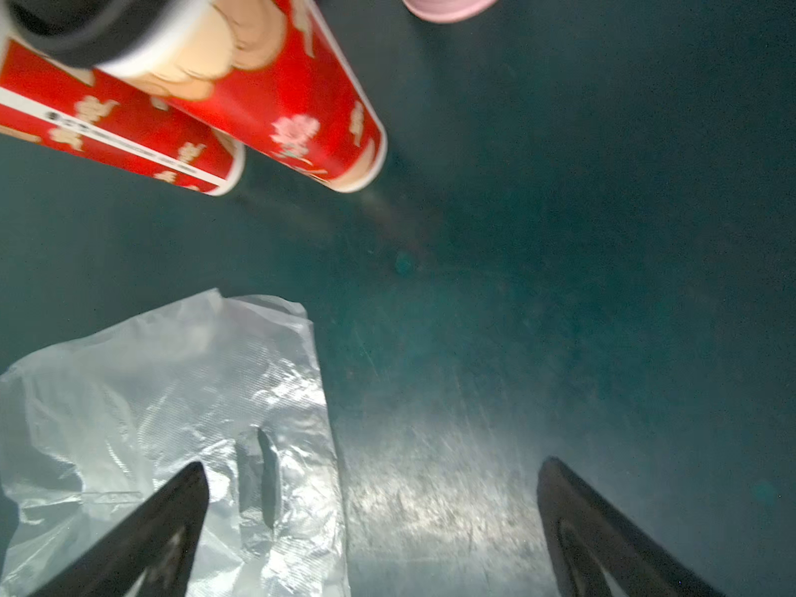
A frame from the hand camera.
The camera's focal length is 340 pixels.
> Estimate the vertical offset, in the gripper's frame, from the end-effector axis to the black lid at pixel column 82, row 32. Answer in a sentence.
The gripper's vertical error to the black lid at pixel column 82, row 32, expressed in its own frame, is 108 mm up.
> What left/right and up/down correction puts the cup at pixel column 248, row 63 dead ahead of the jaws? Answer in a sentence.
Pointing the fingers straight at the cup at pixel column 248, row 63 calls for a shift of 46 mm to the left and 104 mm up.
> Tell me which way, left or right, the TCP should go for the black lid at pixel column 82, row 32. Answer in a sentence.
Compared with the jaws, the black lid at pixel column 82, row 32 is off to the left.
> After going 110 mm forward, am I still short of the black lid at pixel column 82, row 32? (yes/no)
No.
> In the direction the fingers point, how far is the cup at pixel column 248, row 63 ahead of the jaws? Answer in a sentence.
In the pointing direction, the distance still to close between the jaws and the cup at pixel column 248, row 63 is 85 mm.
